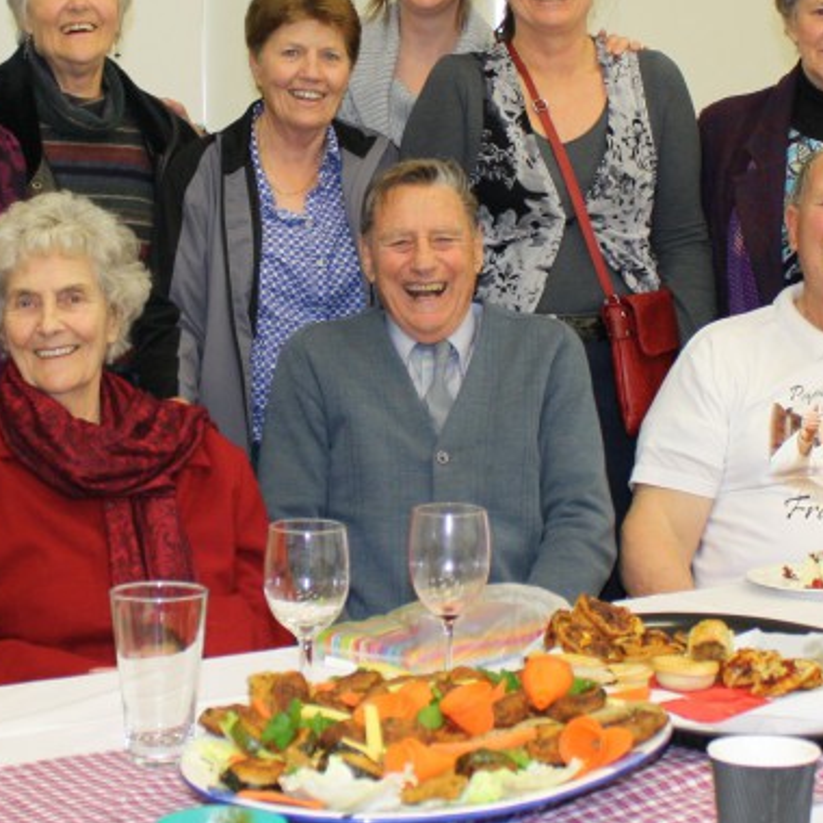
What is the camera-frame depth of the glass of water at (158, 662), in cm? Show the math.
Edge pixels: (157, 579), (171, 764)
Actual span across the view ≈ 16.7 cm
Span in the image = √((171 − 157)² + (764 − 579)²) = 186 px
Focal length ≈ 1850 px
Depth = focal length × actual span / span in the image = 1850 × 16.7 / 186 = 166.1 cm
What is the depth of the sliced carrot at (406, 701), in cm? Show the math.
Edge pixels: (373, 705), (434, 690)
Actual span across the view ≈ 5.3 cm
Span in the image = √((434 − 373)² + (705 − 690)²) = 63 px
Depth = focal length × actual span / span in the image = 1850 × 5.3 / 63 = 155.6 cm
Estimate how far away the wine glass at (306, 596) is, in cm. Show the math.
Edge pixels: (308, 517), (308, 674)
Actual span across the view ≈ 15.2 cm
Span in the image = 674 − 517 = 157 px
Depth = focal length × actual span / span in the image = 1850 × 15.2 / 157 = 179.1 cm
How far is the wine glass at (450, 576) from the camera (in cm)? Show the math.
Edge pixels: (449, 502), (449, 670)
Actual span across the view ≈ 16.6 cm
Span in the image = 670 − 502 = 168 px
Depth = focal length × actual span / span in the image = 1850 × 16.6 / 168 = 182.8 cm
